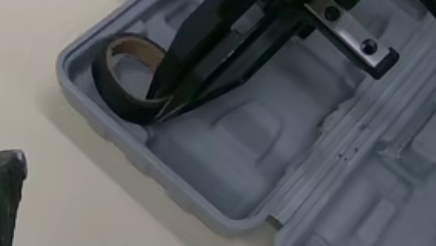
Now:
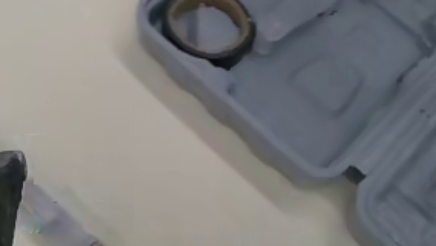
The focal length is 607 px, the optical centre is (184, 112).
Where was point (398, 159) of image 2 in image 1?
[315, 205]
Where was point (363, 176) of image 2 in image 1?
[281, 225]
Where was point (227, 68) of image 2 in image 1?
[150, 117]
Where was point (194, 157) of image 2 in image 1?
[116, 210]
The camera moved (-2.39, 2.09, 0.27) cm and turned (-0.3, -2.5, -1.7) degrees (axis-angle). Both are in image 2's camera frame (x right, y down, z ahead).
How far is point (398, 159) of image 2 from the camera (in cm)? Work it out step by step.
Same point in image 1: (315, 205)
Lens distortion: small
With the camera's turn undone = (315, 205) rotated by (0.3, 2.5, 1.7) degrees = (340, 207)
Disparity in x = 340 - 398 = -58 px
Pixels from centre = 340 - 184 = 156 px
Depth = (focal length * move right - pixels from centre * move ahead) / disparity = (607 * (-2.39) - 156 * 0.27) / (-58) = (-1450.73 - 42.12) / (-58) = -1492.85 / (-58) = 25.7 cm
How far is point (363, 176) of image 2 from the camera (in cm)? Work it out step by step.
Same point in image 1: (281, 225)
Lens distortion: small
With the camera's turn undone = (281, 225) rotated by (0.3, 2.5, 1.7) degrees = (305, 226)
Disparity in x = 305 - 363 = -58 px
Pixels from centre = 305 - 184 = 121 px
Depth = (focal length * move right - pixels from centre * move ahead) / disparity = (607 * (-2.39) - 121 * 0.27) / (-58) = (-1450.73 - 32.67) / (-58) = -1483.4 / (-58) = 25.6 cm
